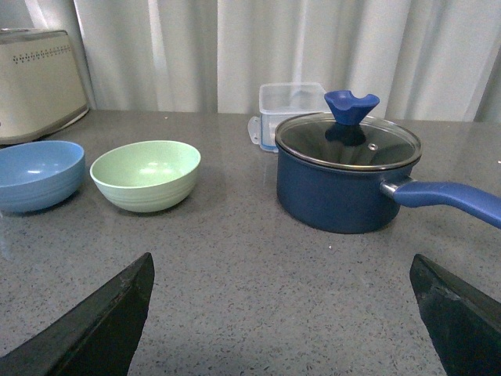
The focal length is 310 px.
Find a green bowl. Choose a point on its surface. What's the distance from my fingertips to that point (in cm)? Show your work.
Where the fingertips would meet: at (275, 261), depth ≈ 10.0 cm
Green bowl: at (145, 176), depth ≈ 43.3 cm
Forward = object depth - fingertip depth = 43.3 - 10.0 = 33.3 cm
Right of the fingertips ≈ -15.5 cm
Down from the fingertips ≈ -4.4 cm
Total distance = √(forward² + right² + down²) = √(33.3² + (-15.5)² + (-4.4)²) = 37.0 cm
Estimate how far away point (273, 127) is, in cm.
52.5
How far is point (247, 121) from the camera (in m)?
0.678
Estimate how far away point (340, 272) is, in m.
0.297
